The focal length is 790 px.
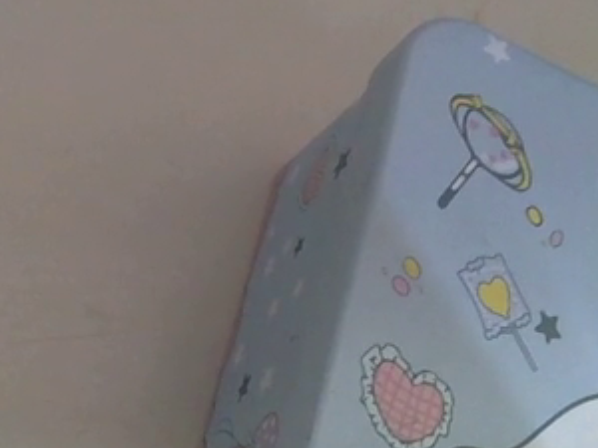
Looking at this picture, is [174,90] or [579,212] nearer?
[579,212]

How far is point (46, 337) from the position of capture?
184 mm

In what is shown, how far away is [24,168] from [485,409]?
0.124 m

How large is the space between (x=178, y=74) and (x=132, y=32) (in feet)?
0.055

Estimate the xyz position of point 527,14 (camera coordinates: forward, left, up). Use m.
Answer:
(0.279, -0.077, 0.071)

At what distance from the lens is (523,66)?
16.4 centimetres

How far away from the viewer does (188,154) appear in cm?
21.3

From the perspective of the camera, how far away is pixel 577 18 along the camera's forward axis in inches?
11.36

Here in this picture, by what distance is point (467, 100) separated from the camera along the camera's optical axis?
0.515ft

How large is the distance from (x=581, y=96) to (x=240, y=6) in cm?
10.6

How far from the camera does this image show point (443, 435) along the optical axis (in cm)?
13.5

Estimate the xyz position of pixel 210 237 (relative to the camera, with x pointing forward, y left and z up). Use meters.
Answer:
(0.208, 0.024, -0.004)

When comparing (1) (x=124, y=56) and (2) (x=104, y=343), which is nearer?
(2) (x=104, y=343)

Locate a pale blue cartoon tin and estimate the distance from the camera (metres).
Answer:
[535,383], 0.145 metres

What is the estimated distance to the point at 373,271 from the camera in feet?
0.457

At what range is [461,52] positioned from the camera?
6.29 inches

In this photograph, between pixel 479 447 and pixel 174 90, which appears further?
pixel 174 90

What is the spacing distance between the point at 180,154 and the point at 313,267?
0.231 ft
